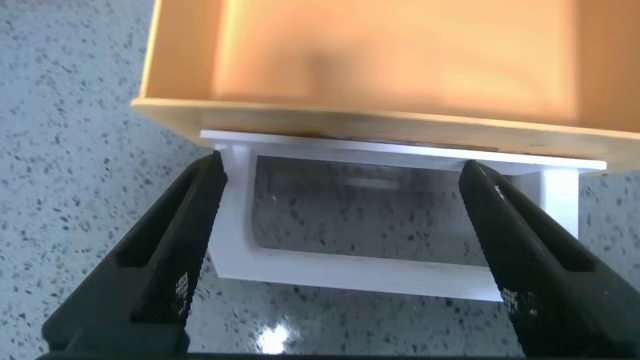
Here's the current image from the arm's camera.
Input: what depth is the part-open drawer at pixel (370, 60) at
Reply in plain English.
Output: The part-open drawer at pixel (370, 60) sits about 14.8cm away.
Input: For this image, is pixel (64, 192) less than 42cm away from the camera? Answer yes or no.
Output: yes
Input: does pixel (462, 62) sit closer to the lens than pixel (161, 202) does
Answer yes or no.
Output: no
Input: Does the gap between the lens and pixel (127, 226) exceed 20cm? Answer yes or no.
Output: no
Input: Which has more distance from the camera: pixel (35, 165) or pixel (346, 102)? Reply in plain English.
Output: That would be pixel (35, 165).
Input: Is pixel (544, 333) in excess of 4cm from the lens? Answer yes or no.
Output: yes
